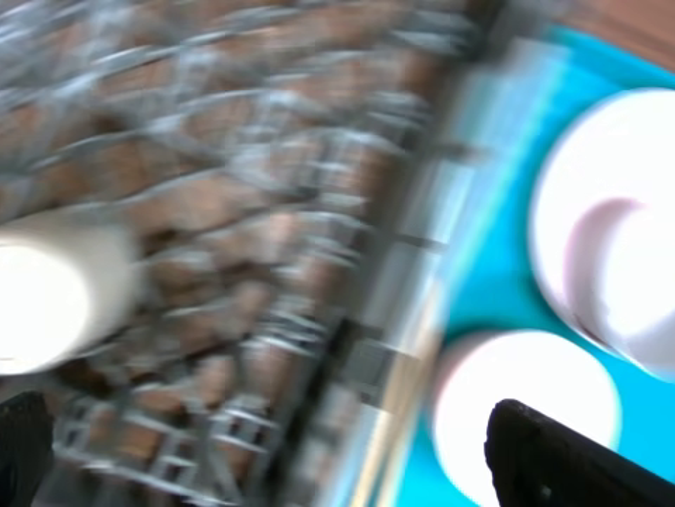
Compared with the spot now at the image centre, does the white cup slip out of the picture later or earlier when the camera turns right?
1. later
2. earlier
-> 2.
If this image were displayed normally, would the white cup show up on the right or left half?
1. left
2. right
-> 1.
